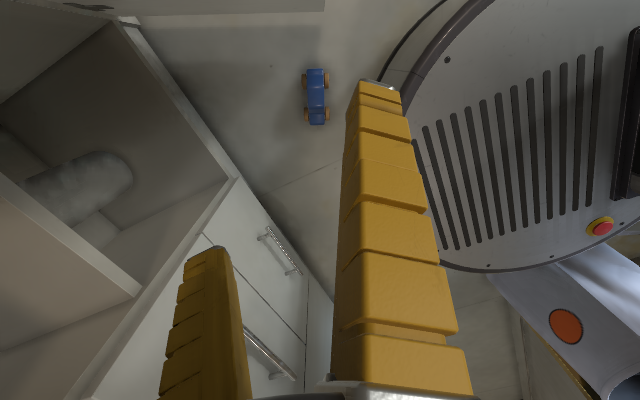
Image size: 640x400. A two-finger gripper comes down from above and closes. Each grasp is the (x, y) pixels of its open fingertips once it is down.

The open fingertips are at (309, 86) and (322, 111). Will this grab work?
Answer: No

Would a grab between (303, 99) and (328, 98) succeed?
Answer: Yes

